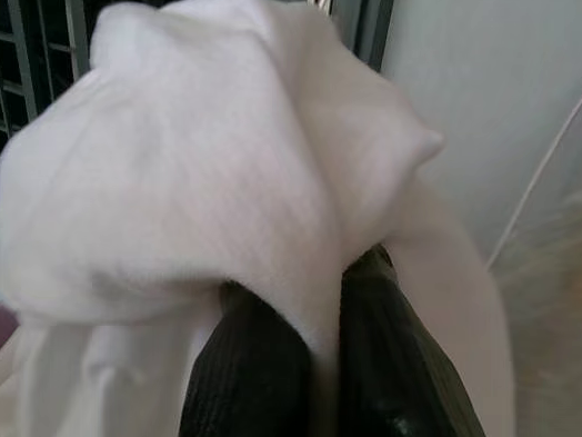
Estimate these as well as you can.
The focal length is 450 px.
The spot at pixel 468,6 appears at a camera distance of 68.0cm.
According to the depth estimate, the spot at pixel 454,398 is 6.1cm from the camera.
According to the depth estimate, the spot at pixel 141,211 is 7.1cm from the camera.
